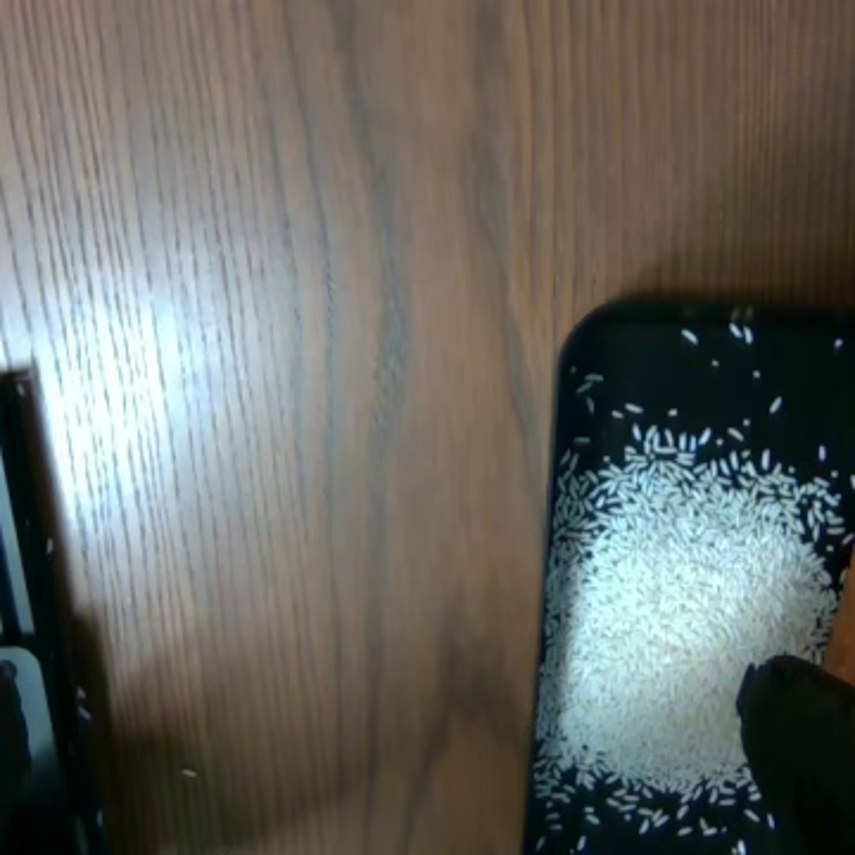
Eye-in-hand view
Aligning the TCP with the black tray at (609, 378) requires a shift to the right.
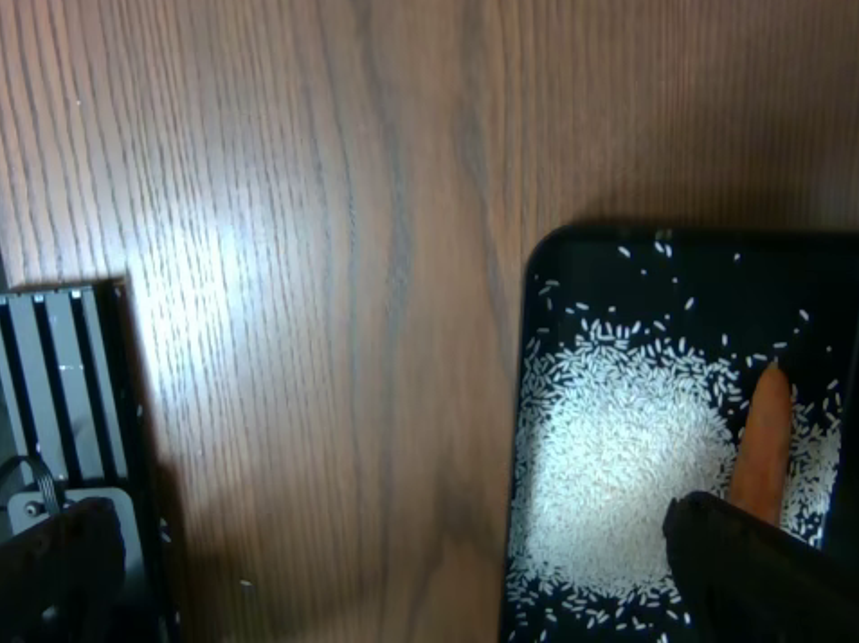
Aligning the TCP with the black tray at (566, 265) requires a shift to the right.
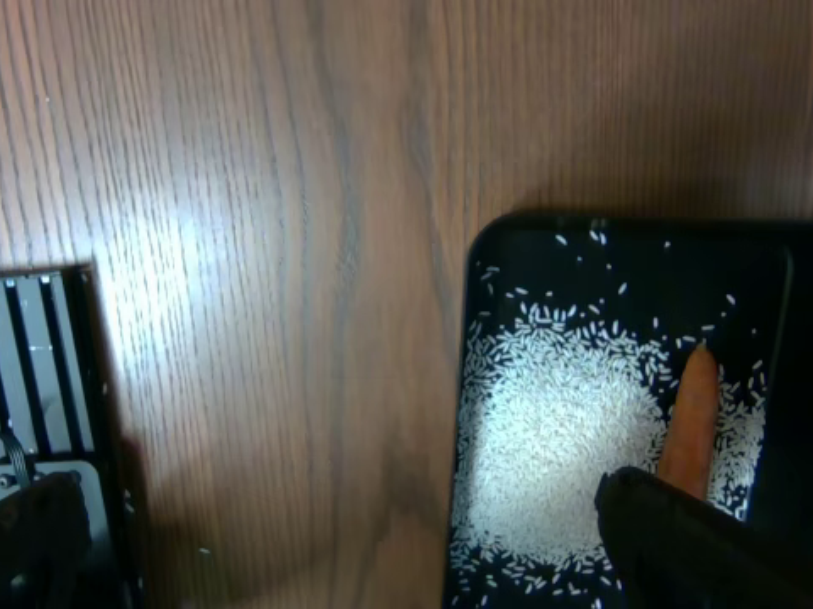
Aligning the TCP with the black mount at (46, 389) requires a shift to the left.
